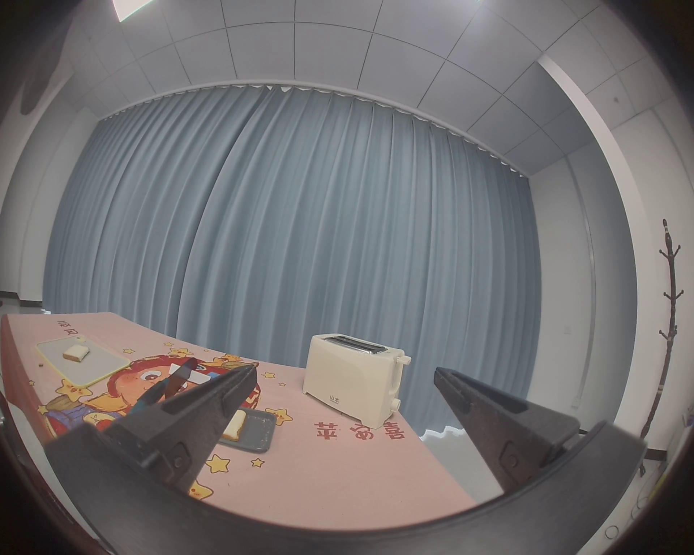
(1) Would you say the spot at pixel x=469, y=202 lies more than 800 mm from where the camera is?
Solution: yes
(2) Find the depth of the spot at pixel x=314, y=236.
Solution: It's 1155 mm away.
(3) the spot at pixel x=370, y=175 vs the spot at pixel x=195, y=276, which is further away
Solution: The spot at pixel x=370, y=175 is the farther one.
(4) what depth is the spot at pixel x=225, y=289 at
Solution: Approximately 1052 mm.
